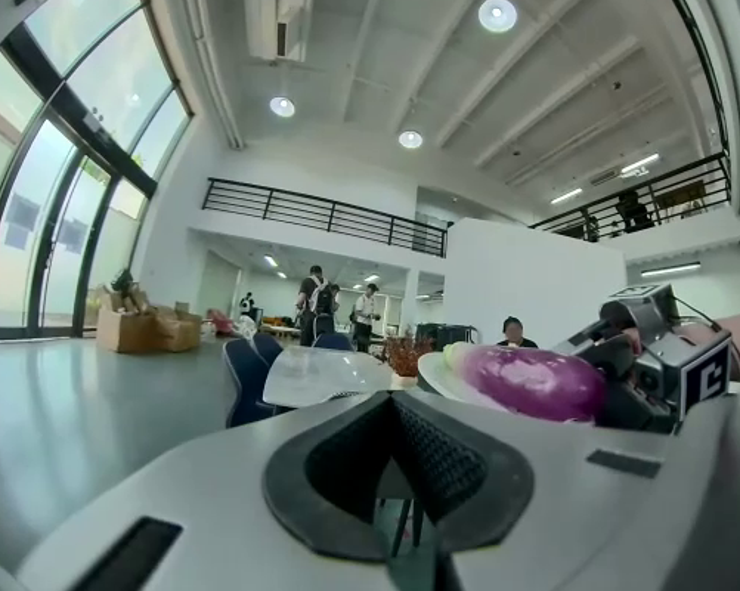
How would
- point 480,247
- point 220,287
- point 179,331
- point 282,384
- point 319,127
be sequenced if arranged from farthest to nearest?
point 220,287 → point 319,127 → point 480,247 → point 179,331 → point 282,384

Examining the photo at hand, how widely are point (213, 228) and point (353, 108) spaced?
4531mm

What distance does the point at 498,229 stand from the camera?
142.86 inches

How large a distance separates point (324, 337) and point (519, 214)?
7.59 m

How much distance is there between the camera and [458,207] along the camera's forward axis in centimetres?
705.6

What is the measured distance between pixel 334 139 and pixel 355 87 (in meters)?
1.41

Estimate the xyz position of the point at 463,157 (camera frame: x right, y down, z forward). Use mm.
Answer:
(2878, -4337, 5908)

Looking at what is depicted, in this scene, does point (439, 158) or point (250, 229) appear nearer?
point (250, 229)

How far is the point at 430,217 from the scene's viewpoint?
7.33 m

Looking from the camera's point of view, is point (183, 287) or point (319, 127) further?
point (319, 127)

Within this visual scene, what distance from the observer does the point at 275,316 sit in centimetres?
823.9

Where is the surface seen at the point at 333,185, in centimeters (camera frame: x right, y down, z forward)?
(-92.2, -265.9, 503.0)

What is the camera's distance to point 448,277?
5.09 metres

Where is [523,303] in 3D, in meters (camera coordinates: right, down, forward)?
(2.313, 0.145, 2.939)

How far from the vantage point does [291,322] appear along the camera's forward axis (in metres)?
8.26

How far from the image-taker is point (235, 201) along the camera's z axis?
4436mm

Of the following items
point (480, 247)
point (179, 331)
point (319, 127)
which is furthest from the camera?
point (319, 127)

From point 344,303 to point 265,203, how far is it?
196.86 inches

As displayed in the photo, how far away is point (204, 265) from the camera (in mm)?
4903

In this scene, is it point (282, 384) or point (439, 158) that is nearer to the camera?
point (282, 384)

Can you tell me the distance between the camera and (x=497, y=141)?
16.146 feet

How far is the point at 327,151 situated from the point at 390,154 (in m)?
1.73

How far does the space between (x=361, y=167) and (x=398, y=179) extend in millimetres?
1029
